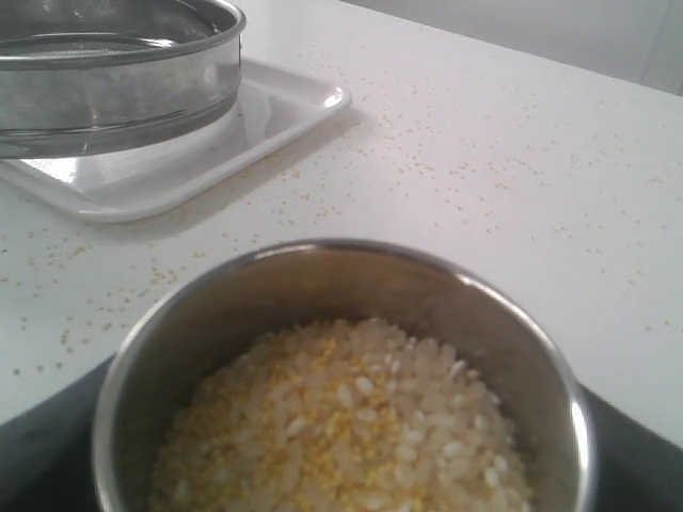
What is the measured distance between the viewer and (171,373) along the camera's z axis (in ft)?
0.287

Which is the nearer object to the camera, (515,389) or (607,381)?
(515,389)

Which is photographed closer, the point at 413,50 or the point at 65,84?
the point at 65,84

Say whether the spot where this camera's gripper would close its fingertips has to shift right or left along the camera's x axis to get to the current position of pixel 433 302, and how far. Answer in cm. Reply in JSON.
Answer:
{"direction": "right", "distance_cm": 1.9}

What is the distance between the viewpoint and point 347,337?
10.4cm

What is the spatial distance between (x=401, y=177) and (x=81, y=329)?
16.7 cm

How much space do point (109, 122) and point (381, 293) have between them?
7.98 inches

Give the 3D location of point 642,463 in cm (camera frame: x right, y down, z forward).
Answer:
(3.8, 2.9, 6.6)

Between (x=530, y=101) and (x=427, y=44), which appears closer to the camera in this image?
(x=530, y=101)

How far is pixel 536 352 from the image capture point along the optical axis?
0.277 feet

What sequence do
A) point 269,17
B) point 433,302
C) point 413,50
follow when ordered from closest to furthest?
1. point 433,302
2. point 413,50
3. point 269,17

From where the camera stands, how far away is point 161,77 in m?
0.261

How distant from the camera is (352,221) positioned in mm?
242

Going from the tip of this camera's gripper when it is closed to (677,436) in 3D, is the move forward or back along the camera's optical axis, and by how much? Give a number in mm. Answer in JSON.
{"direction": "forward", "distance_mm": 37}

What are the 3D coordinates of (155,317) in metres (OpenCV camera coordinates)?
(-0.029, 0.013, 0.082)

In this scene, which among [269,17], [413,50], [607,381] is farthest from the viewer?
[269,17]

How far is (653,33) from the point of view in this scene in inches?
30.46

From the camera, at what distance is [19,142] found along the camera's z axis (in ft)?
0.806

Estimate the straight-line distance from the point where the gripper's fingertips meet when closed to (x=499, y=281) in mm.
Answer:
113

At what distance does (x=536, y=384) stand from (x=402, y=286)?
0.030m

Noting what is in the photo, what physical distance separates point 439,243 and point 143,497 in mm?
174

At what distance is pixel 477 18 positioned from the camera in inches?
37.62

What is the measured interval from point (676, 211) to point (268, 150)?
0.678 ft

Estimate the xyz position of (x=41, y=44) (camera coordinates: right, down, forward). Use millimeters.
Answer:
(-220, -139, 391)

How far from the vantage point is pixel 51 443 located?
0.064 meters

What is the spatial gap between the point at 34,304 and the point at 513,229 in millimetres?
198

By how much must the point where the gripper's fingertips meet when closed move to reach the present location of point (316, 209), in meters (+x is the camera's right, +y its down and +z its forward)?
(-0.011, -0.043, 0.129)
